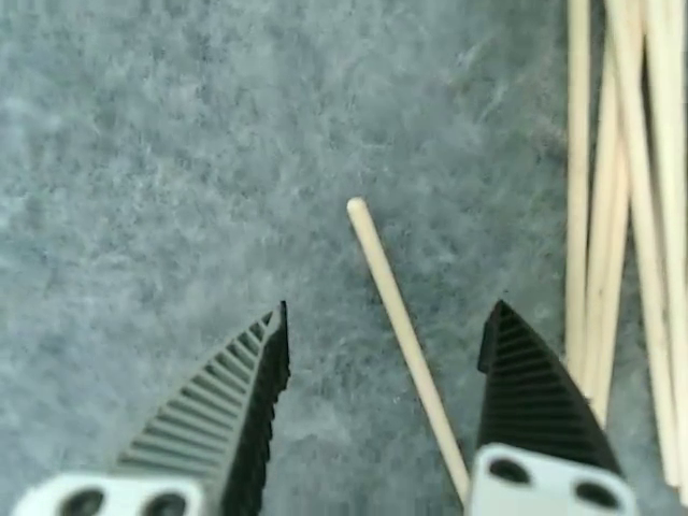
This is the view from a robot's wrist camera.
Weighing the spot at pixel x=203, y=335 against the spot at pixel x=334, y=81 for camera distance, the nearer is the spot at pixel x=334, y=81.
The distance from the spot at pixel x=47, y=312 to the spot at pixel x=116, y=343 is 0.02 m.
Along the camera's viewing axis, the spot at pixel x=47, y=312 is 0.16 m out.
In camera coordinates, the spot at pixel x=83, y=156 has a depth of 0.14 m.
